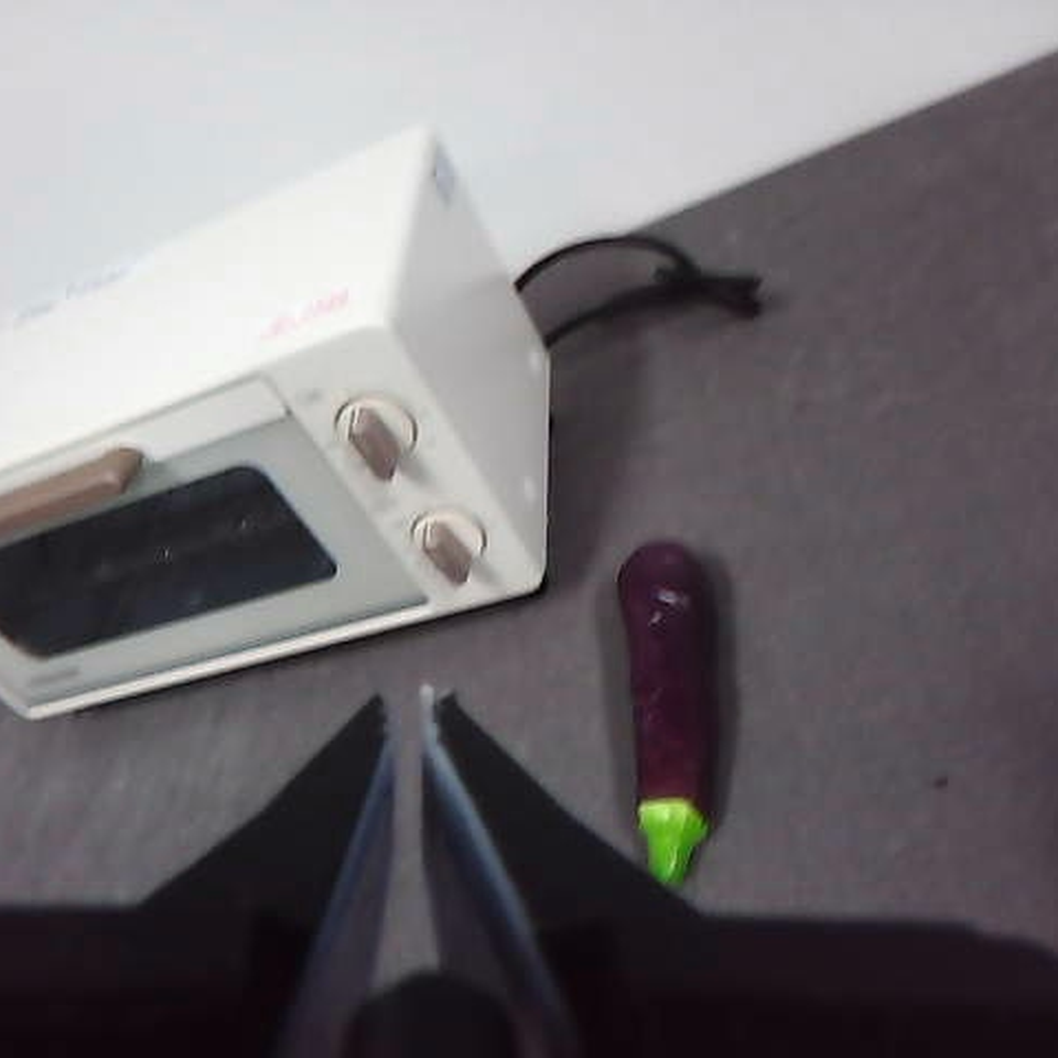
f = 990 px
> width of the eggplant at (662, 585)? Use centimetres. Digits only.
3.4
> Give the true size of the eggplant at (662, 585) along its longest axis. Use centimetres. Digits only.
15.0
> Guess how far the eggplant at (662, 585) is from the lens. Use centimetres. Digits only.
45.7
